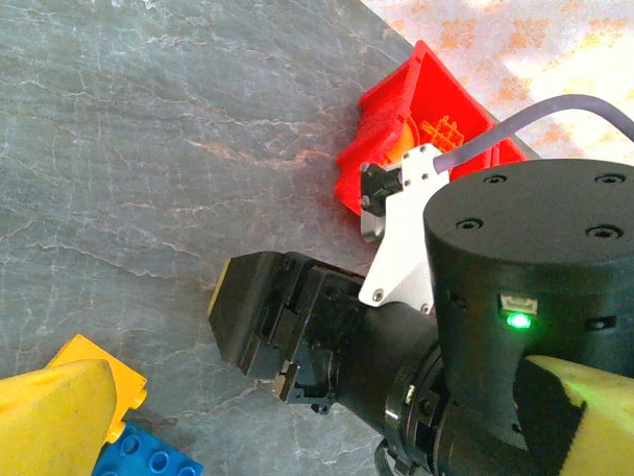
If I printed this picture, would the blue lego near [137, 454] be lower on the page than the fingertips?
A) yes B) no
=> A
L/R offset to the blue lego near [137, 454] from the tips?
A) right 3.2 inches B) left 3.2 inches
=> B
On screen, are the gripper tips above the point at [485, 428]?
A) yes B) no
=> A
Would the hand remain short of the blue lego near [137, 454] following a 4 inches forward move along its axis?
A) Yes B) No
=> B
